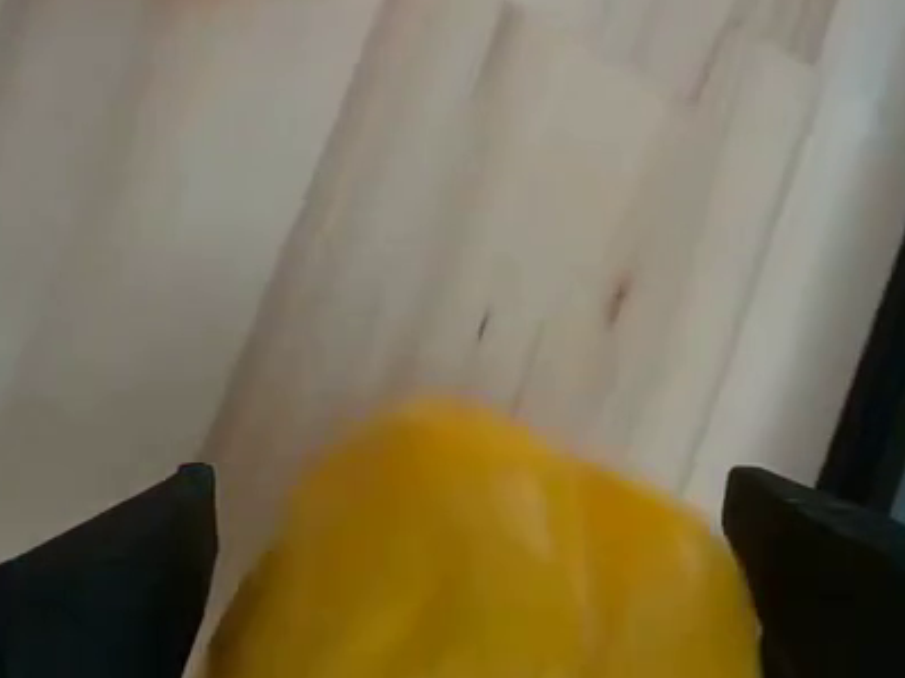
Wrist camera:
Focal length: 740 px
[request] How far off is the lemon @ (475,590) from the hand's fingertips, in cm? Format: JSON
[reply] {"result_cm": 1.5}
